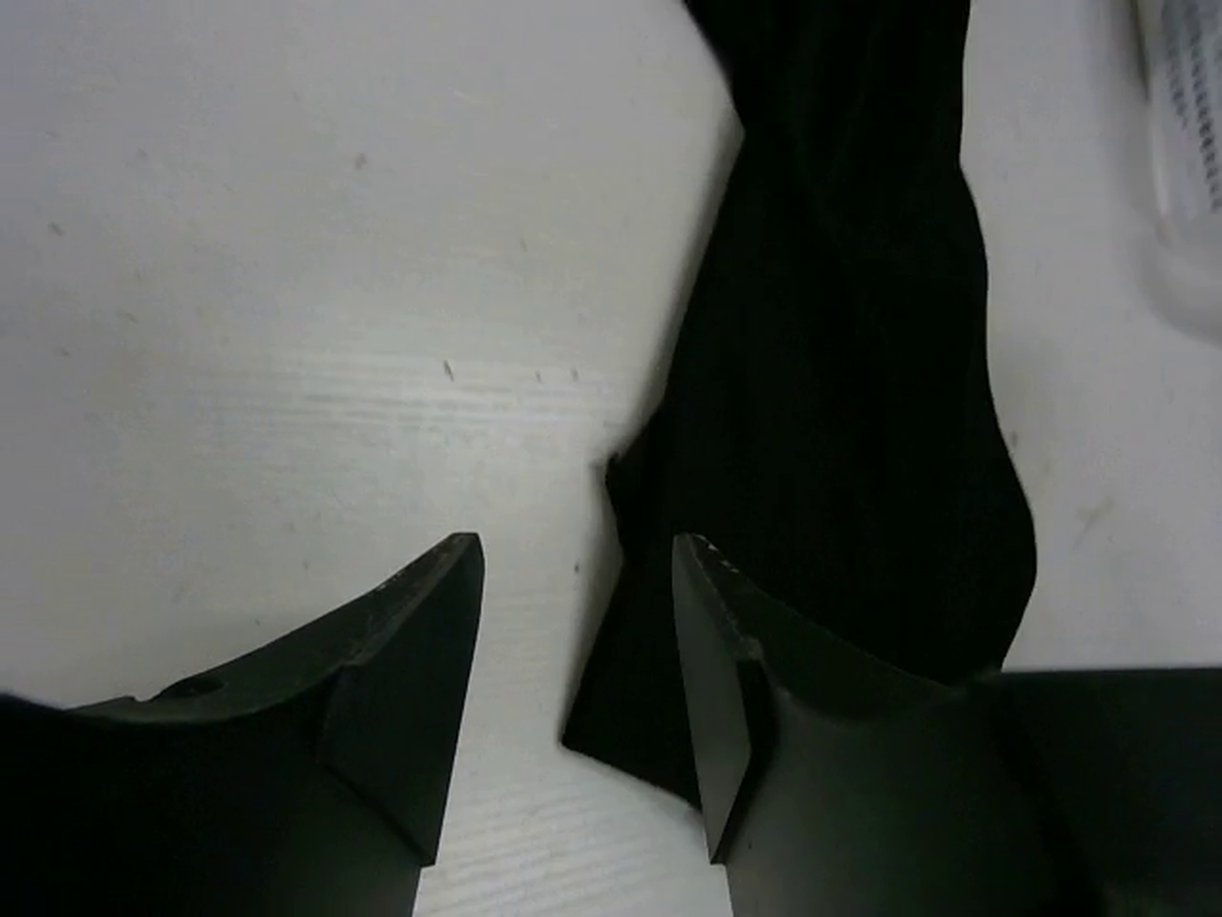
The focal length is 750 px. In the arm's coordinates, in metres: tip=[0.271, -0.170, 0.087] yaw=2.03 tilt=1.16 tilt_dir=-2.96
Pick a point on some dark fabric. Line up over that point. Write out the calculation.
Dark fabric: pixel (821, 438)
Where the gripper would land: (437, 572)
Offset right in the picture ≈ 0.154 m
Offset up in the picture ≈ 0.057 m
Picture right, in the arm's axes = (cos(yaw), sin(yaw)) = (cos(2.03), sin(2.03)) = (-0.443, 0.896)
Picture up, in the arm's axes = (-sin(yaw), cos(yaw)) = (-0.896, -0.443)
Move = offset right * picture right + offset up * picture up = 0.154 * (-0.443, 0.896) + 0.057 * (-0.896, -0.443) = (-0.119, 0.113) m
Target = tip + move = (0.271, -0.170) + (-0.119, 0.113) = (0.152, -0.057) m
Distance to move = sqrt((-0.119)^2 + 0.113^2) = 0.164 m
Lined up before moving (within 0.02 m)? 0.164 >= 0.02, so no
